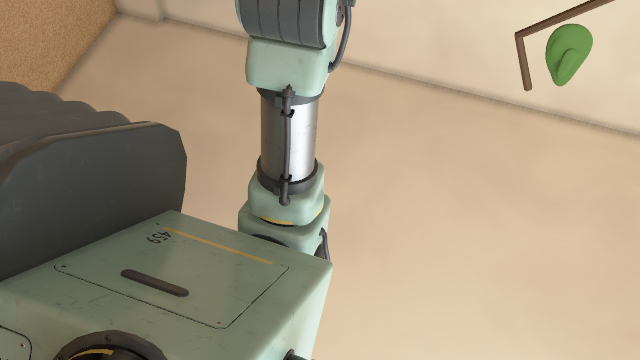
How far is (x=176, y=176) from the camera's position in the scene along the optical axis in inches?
27.03

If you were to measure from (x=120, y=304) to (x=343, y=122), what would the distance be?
1534mm

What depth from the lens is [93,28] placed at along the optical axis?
7.098 ft

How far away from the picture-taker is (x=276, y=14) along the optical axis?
501 mm

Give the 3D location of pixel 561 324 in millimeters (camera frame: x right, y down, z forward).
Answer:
(630, 377, 1562)

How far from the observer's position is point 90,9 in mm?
2119

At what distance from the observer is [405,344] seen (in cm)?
154.5

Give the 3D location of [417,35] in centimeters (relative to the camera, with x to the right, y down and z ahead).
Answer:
(30.7, -45.5, 188.6)

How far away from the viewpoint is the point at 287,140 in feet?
1.967

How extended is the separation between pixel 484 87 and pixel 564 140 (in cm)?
30.2

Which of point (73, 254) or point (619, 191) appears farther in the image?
point (619, 191)

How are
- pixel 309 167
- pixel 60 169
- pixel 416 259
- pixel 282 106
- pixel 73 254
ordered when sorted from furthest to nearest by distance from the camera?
pixel 416 259
pixel 309 167
pixel 282 106
pixel 73 254
pixel 60 169

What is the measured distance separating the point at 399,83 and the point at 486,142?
36.2cm

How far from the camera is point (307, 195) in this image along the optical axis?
0.654 metres

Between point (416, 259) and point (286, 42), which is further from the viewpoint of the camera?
point (416, 259)

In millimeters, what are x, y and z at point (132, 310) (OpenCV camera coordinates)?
(-144, 100, 458)

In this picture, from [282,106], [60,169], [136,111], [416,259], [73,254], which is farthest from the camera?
[136,111]

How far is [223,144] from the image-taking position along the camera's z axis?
75.46 inches

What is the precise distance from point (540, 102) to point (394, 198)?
0.592 metres

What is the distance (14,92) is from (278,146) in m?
0.279

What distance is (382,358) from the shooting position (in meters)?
1.527

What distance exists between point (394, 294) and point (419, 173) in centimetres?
40.6
